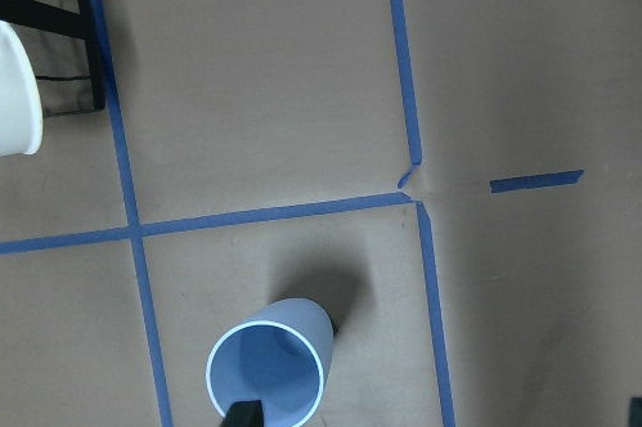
- how about the cup seen at (x=16, y=112), up or down from the gripper's centerline in the gripper cam?
1) down
2) up
- 2
- Lateral shift needed to align the end effector with the cup seen at (x=16, y=112)?
1) 25.8 cm left
2) 25.8 cm right
- 1
- Distance the end effector must still advance to draw even with the cup seen at (x=16, y=112)?
1) 22.6 cm
2) 10.6 cm
- 1
